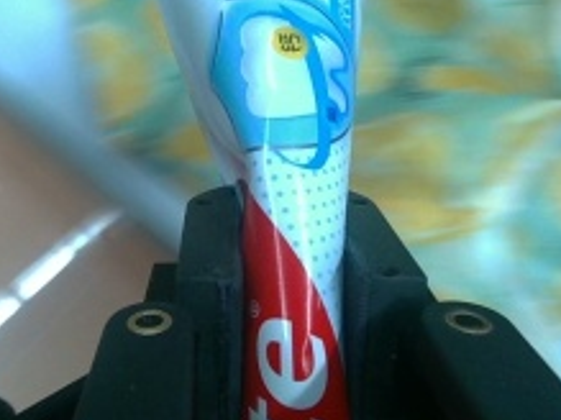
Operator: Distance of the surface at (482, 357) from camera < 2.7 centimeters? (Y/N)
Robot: N
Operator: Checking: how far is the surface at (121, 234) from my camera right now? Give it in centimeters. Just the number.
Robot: 22.2
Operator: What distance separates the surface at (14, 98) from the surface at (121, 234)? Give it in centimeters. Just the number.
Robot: 8.0
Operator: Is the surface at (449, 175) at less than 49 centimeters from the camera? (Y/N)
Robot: Y
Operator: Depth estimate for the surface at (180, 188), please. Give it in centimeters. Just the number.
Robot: 23.2
